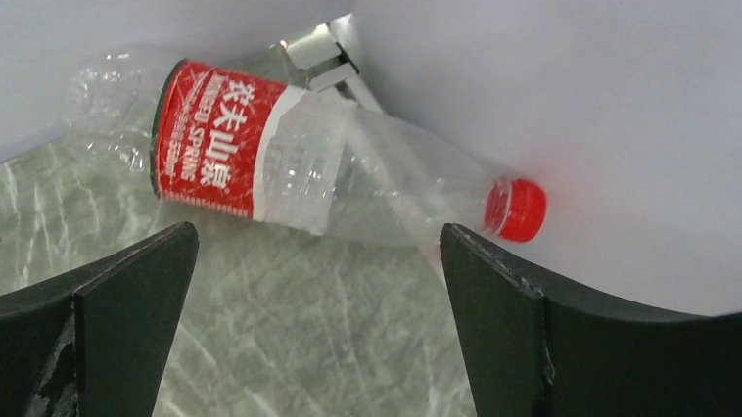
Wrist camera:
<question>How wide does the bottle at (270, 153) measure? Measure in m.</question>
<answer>The bottle at (270, 153) has a width of 0.063 metres.</answer>
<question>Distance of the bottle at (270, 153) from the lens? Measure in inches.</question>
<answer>The estimated depth of the bottle at (270, 153) from the camera is 7.3 inches.</answer>
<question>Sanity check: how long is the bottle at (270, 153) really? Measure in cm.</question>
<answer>The maximum extent of the bottle at (270, 153) is roughly 23.9 centimetres.</answer>
